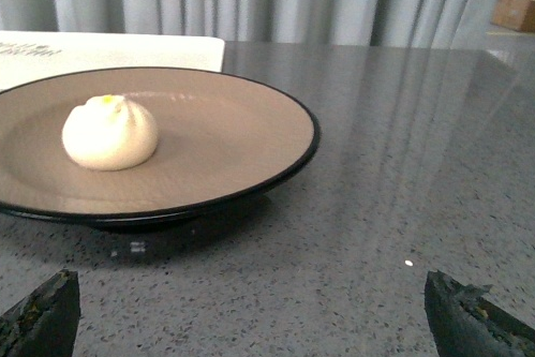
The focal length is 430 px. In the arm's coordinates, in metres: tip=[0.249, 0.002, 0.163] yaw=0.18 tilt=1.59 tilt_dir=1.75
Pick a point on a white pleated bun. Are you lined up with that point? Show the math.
White pleated bun: pixel (110, 134)
Spot straight below the gripper: below the picture
Gap right in the picture ≈ -0.064 m
Gap up in the picture ≈ 0.152 m
Picture right, in the arm's axes = (cos(yaw), sin(yaw)) = (cos(0.18), sin(0.18)) = (0.984, 0.179)
Picture up, in the arm's axes = (-sin(yaw), cos(yaw)) = (-0.179, 0.984)
Move = gap right * picture right + gap up * picture up = -0.064 * (0.984, 0.179) + 0.152 * (-0.179, 0.984) = (-0.090, 0.138) m
Target = tip + move = (0.249, 0.002) + (-0.090, 0.138) = (0.159, 0.140) m
Length of the move = sqrt((-0.090)^2 + 0.138^2) = 0.165 m
Lined up (within 0.02 m)? 0.165 >= 0.02, so no
